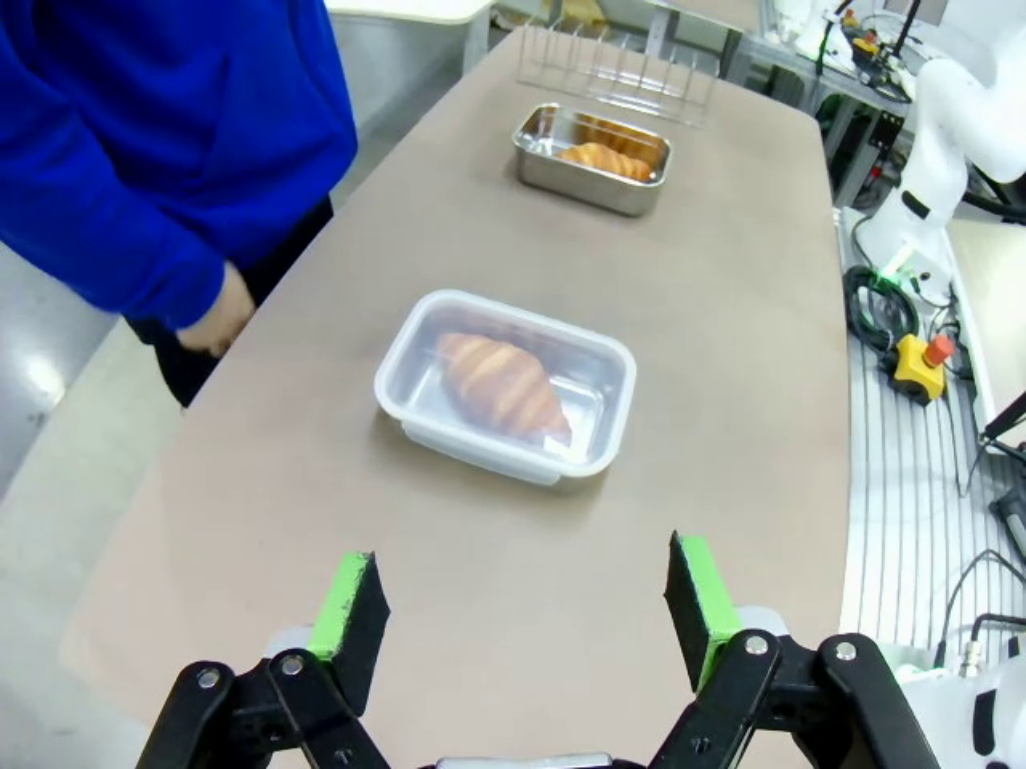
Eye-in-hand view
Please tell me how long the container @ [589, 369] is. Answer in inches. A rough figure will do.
8
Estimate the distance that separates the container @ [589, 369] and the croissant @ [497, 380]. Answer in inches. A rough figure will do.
3
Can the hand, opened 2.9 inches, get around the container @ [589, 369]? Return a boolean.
False
